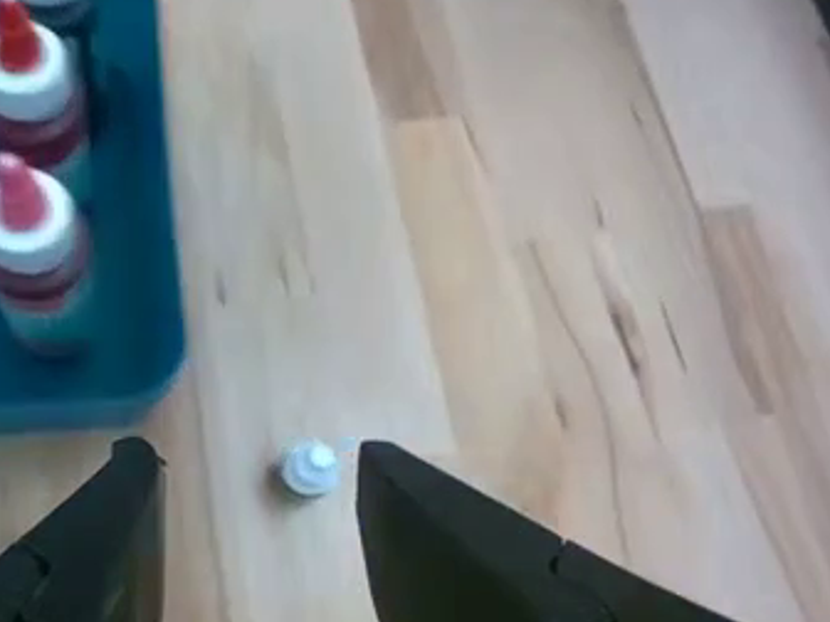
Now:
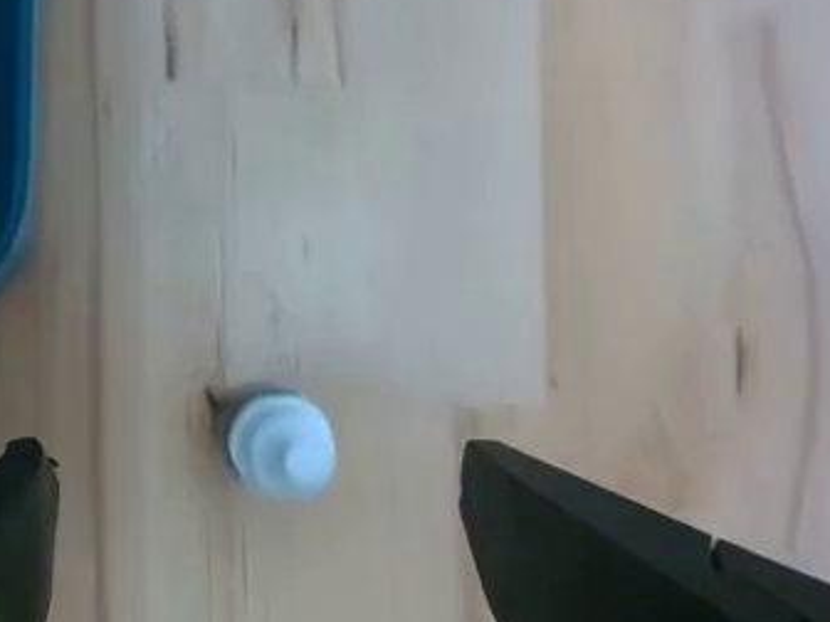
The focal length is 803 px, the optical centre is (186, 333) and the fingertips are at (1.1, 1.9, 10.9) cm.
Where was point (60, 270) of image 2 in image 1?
[179, 405]
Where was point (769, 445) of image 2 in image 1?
[590, 463]
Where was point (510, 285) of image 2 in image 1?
[422, 388]
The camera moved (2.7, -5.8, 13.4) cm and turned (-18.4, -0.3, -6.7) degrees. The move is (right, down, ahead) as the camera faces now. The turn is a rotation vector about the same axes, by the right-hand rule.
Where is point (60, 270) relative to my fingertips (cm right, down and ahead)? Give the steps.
Match in image 1: (179, 405)
Lens distortion: small
With the camera's turn undone = (179, 405) rotated by (18.4, 0.3, 6.7) degrees = (190, 143)
Shift in x = 190 - 60 = 130 px
Pixels from centre = 190 - 186 = 4 px
Depth = (focal length * move right - pixels from centre * move ahead) / shift = (803 * 2.7 - 4 * 13.4) / 130 = (2168.1 - 53.6) / 130 = 2114.5 / 130 = 16.3 cm
Right of the camera = (x - centre x) * depth / focal length = (60 - 186) * 16.3 / 803 = -2.6 cm
Down from the camera = (y - centre y) * depth / focal length = (270 - 333) * 16.3 / 803 = -1.3 cm
From the fingertips = (right, down, depth) - fingertips = (-2.6, -1.3, 16.3) - (1.1, 1.9, 10.9) = (-3.7, -3.2, 5.4) cm
Would the fingertips close on that exact spot? no
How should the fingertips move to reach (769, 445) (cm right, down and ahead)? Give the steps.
Match in image 1: (590, 463)
Lens distortion: small
With the camera's turn undone = (590, 463) rotated by (18.4, 0.3, 6.7) degrees = (589, 250)
Shift in y = 250 - 445 = -195 px
Pixels from centre = 250 - 333 = -83 px
Depth = (focal length * move down - pixels from centre * move ahead) / shift = (803 * (-5.8) - (-83) * 13.4) / (-195) = (-4657.4 - (-1112.2)) / (-195) = -3545.2 / (-195) = 18.2 cm
Right of the camera ≈ 13.4 cm
Down from the camera ≈ 2.6 cm
From the fingertips = (right, down, depth) - fingertips = (13.4, 2.6, 18.2) - (1.1, 1.9, 10.9) = (12.3, 0.7, 7.3) cm
Would the fingertips close on that exact spot? no
